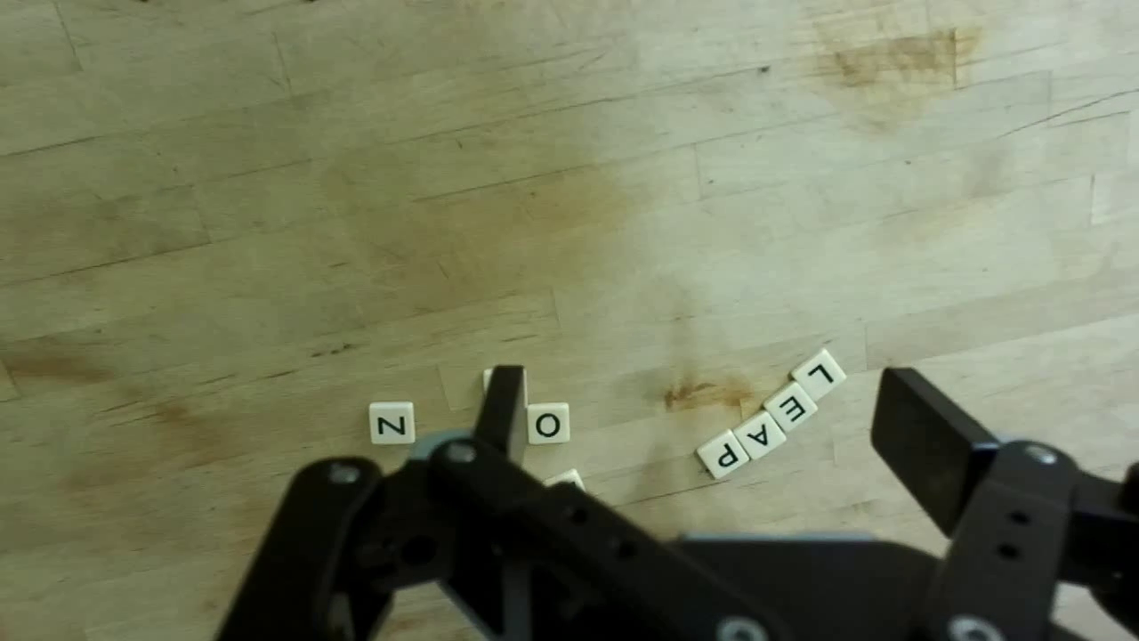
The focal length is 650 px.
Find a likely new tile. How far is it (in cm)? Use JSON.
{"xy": [389, 415], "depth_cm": 28.5}
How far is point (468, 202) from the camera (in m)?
0.265
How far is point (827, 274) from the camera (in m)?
0.285
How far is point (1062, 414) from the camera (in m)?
0.314
